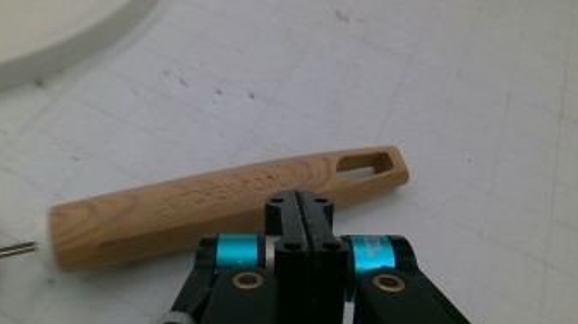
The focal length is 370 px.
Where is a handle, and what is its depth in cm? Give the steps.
Pixel: (156, 216)
Edges: (50, 242), (405, 166)
Size in pixels = sqrt((405 - 50)^2 + (242 - 166)^2) = 363 px
Real size ≈ 11.8 cm
Depth = focal length * real size / size in pixels = 370 * 11.8 / 363 = 12.0 cm
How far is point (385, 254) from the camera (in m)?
0.081
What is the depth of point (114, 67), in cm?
16.2
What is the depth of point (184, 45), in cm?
17.3
